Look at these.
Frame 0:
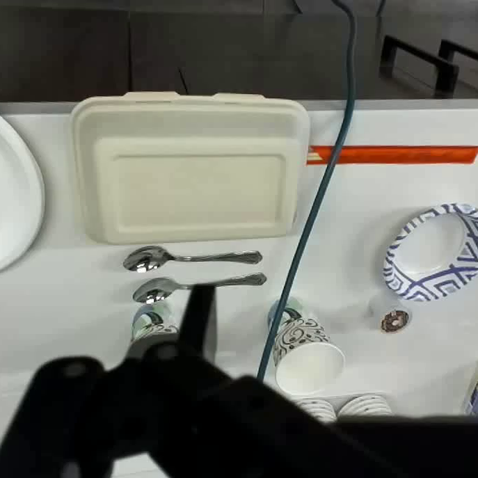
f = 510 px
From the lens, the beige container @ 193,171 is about 47 centimeters away.
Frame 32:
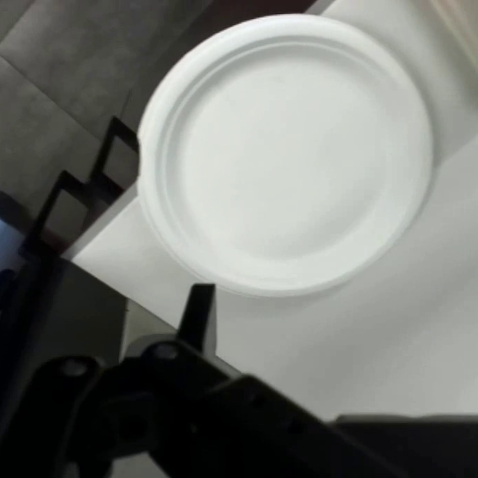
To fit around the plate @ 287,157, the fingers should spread 21 centimeters.
